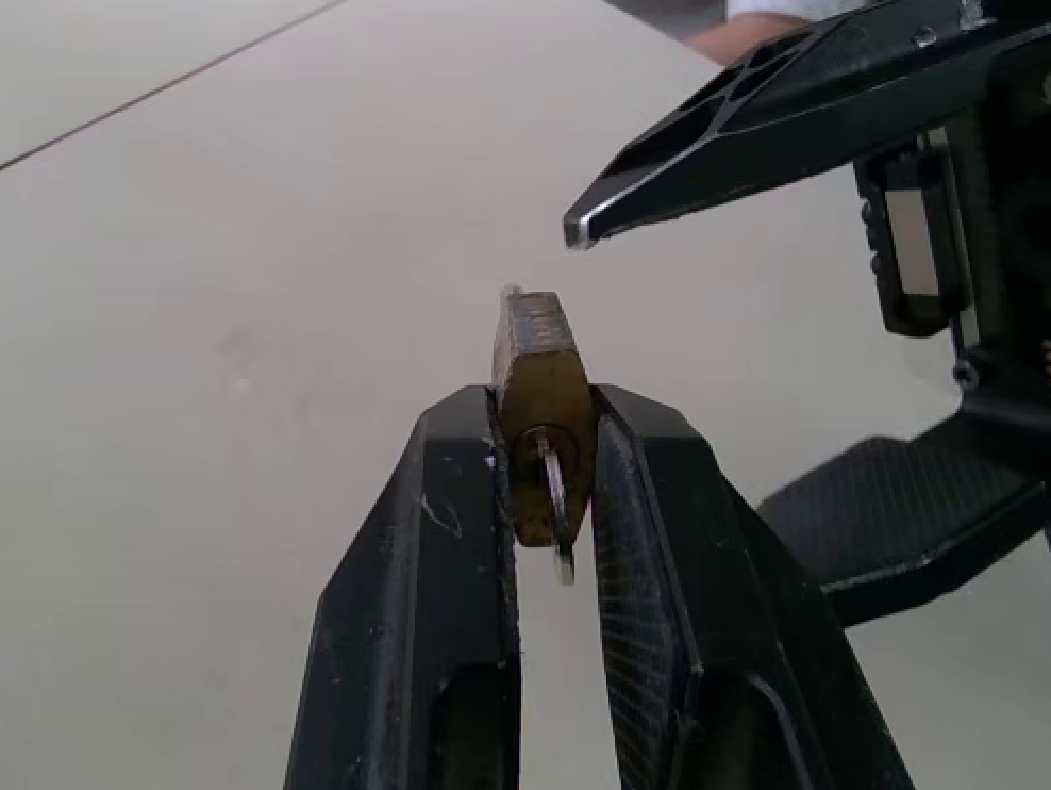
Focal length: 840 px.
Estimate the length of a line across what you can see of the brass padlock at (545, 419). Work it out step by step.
Physical size ≈ 3.6 cm
Edges: (530, 292), (566, 580)
Apparent size = √((566 − 530)² + (580 − 292)²) = 290 px
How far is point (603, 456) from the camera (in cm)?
8.8
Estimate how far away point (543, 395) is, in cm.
9.3
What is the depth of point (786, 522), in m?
0.13
